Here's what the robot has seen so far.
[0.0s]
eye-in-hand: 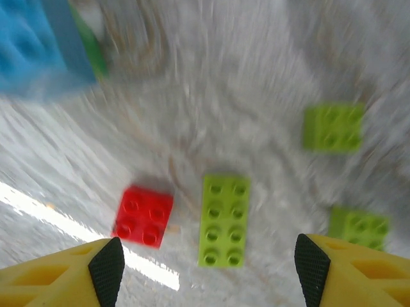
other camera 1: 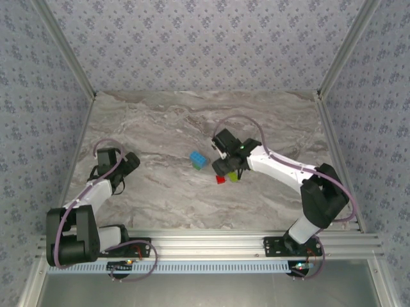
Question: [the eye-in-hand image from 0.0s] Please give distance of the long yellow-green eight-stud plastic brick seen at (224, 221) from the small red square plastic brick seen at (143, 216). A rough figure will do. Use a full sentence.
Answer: The distance of the long yellow-green eight-stud plastic brick seen at (224, 221) from the small red square plastic brick seen at (143, 216) is about 5 centimetres.

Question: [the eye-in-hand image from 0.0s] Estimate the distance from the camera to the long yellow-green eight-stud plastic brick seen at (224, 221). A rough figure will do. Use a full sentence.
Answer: The distance between the lens and the long yellow-green eight-stud plastic brick seen at (224, 221) is 17 centimetres.

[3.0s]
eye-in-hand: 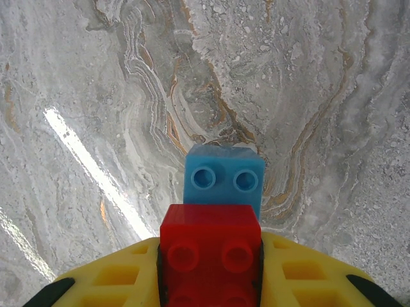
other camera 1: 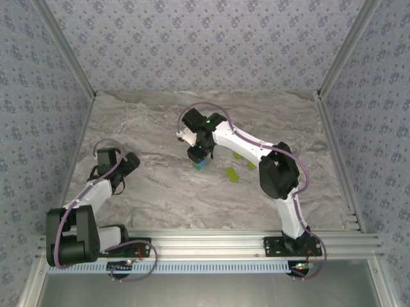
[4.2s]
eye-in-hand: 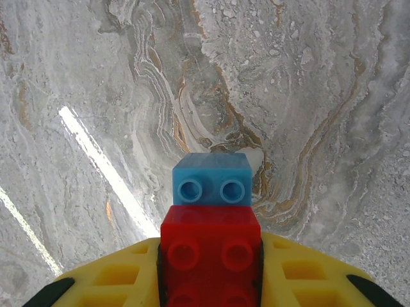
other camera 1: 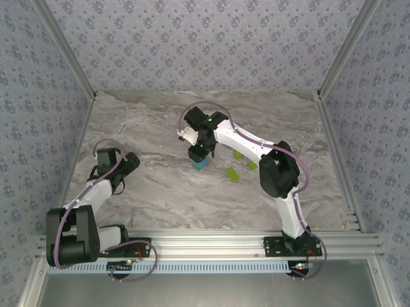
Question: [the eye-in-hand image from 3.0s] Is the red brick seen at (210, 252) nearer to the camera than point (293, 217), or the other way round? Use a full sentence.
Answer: In the comparison between point (293, 217) and the red brick seen at (210, 252), the closer to the camera is the red brick seen at (210, 252).

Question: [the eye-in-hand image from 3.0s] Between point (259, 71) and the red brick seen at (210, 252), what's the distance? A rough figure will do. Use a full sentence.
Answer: The 3D distance between point (259, 71) and the red brick seen at (210, 252) comes to 13 centimetres.

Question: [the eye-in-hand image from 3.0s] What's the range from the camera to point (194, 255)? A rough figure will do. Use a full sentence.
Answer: Relative to the camera, point (194, 255) sits at a depth of 8 centimetres.

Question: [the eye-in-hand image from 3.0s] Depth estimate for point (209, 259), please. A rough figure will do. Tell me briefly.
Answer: The distance from the camera to point (209, 259) is 8 centimetres.

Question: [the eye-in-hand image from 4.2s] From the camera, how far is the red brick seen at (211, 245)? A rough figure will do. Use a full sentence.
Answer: From the lens, the red brick seen at (211, 245) is about 8 centimetres away.

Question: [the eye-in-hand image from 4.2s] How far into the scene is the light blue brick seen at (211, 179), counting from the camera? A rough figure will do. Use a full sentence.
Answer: Seen from the camera, the light blue brick seen at (211, 179) lies at a depth of 9 centimetres.

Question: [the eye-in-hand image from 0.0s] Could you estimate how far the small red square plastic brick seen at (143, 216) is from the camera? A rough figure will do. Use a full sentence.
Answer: Relative to the camera, the small red square plastic brick seen at (143, 216) sits at a depth of 16 centimetres.

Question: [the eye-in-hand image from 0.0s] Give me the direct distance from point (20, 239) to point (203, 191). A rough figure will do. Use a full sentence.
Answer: A straight line from point (20, 239) to point (203, 191) would be 13 centimetres long.

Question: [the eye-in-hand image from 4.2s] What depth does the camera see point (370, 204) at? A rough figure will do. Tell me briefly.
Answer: Point (370, 204) has a depth from the camera of 17 centimetres.

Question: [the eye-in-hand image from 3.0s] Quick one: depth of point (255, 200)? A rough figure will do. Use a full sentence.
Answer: By my estimate, point (255, 200) is 10 centimetres from the camera.

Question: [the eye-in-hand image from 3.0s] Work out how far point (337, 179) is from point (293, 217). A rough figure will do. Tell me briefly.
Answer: The estimated distance from point (293, 217) to point (337, 179) is 4 centimetres.

